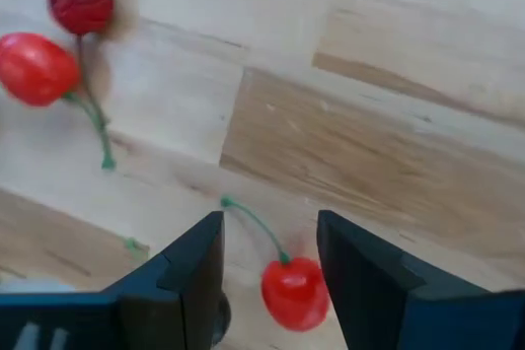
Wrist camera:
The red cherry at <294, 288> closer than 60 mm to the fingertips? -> yes
